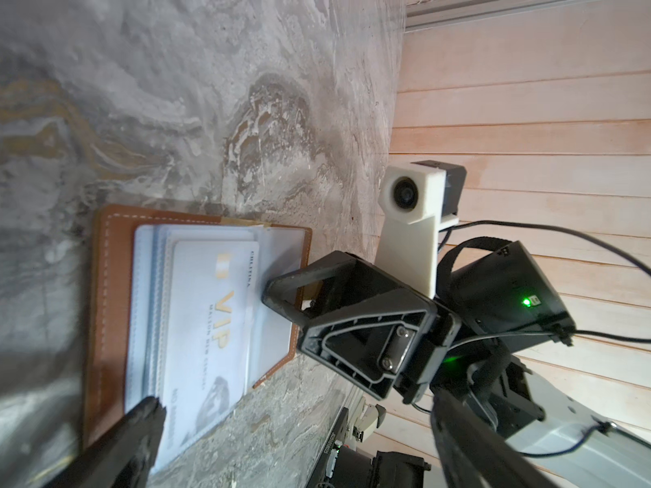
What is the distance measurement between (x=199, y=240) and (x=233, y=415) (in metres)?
0.121

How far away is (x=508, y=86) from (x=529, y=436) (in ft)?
1.967

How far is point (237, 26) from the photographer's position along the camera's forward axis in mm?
131

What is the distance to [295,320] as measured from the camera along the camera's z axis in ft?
0.562

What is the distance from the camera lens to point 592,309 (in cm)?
59.4

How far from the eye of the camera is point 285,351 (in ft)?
0.672

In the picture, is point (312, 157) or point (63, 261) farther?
point (312, 157)

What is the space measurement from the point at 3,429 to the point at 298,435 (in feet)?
0.923

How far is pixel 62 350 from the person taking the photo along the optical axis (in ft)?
0.246

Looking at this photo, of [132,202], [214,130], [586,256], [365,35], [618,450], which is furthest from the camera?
[586,256]

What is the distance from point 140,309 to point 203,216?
0.047 m

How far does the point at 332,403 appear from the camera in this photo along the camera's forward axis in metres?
0.425

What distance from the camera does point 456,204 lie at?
0.196 meters

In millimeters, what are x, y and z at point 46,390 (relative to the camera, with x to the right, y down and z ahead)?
(-84, 41, 72)

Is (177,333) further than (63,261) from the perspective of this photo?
Yes

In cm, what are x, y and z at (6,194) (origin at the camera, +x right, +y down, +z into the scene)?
(-8.1, -1.2, 6.0)

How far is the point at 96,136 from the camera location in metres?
0.078

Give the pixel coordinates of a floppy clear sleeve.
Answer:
(278,253)
